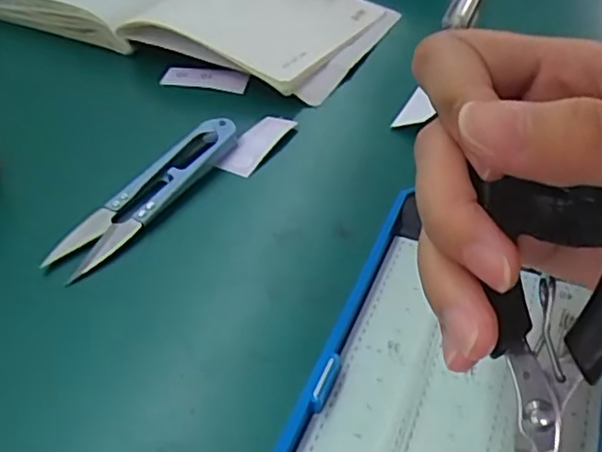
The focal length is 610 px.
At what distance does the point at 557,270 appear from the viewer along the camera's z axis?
15.3 cm

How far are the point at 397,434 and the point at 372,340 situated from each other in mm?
34

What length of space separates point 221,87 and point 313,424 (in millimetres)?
210

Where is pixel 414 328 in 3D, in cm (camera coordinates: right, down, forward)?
(3.9, 3.6, 20.9)

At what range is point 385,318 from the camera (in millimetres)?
212

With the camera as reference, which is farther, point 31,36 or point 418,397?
point 31,36

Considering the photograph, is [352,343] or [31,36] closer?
[352,343]

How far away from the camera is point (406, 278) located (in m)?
0.23

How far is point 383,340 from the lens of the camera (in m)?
0.20

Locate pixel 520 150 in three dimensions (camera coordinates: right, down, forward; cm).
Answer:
(4.7, -1.6, 12.9)

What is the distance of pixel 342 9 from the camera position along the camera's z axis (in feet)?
1.27

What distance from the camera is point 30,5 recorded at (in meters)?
0.38

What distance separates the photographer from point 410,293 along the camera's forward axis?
0.723ft

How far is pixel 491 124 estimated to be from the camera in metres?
0.13

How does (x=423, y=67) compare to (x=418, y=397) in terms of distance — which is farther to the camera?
(x=418, y=397)

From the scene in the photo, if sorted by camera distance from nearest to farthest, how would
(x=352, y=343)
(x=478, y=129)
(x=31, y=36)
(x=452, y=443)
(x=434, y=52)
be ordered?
(x=478, y=129)
(x=434, y=52)
(x=452, y=443)
(x=352, y=343)
(x=31, y=36)

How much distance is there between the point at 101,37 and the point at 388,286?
24.5 cm

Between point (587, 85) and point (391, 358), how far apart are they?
0.10 metres

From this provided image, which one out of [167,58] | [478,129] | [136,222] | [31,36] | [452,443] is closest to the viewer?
[478,129]

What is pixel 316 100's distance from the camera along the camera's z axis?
1.059 ft

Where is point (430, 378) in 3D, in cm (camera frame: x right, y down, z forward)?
(4.1, 4.9, 19.4)

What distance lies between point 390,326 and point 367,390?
0.088ft

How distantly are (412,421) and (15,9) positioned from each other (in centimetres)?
35.0
